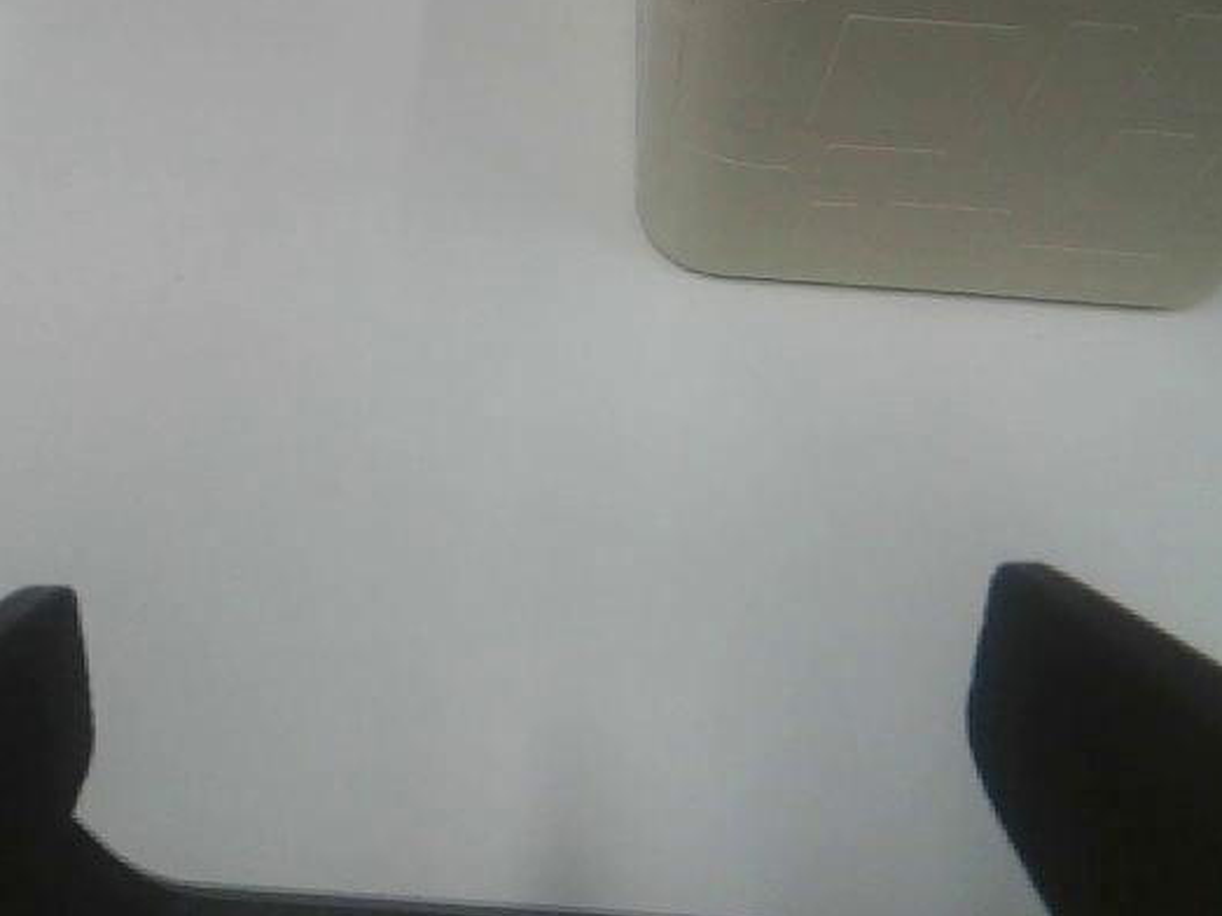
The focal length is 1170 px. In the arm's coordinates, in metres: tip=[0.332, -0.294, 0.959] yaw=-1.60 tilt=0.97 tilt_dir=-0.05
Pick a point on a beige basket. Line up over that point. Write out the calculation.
Beige basket: at (942, 96)
Going straight down, the gripper lands: below the picture
Error right in the picture ~ 0.126 m
Error up in the picture ~ 0.206 m
Picture right, in the arm's axes = (cos(yaw), sin(yaw)) = (cos(-1.60), sin(-1.60)) = (-0.029, -1.000)
Picture up, in the arm's axes = (-sin(yaw), cos(yaw)) = (1.000, -0.029)
Move = error right * picture right + error up * picture up = 0.126 * (-0.029, -1.000) + 0.206 * (1.000, -0.029) = (0.202, -0.132) m
Goal = tip + move = (0.332, -0.294) + (0.202, -0.132) = (0.534, -0.426) m
Distance to move = sqrt(0.202**2 + (-0.132)**2) = 0.241 m
Lined up before the move (within 0.02 m)? 0.241 >= 0.02, so no
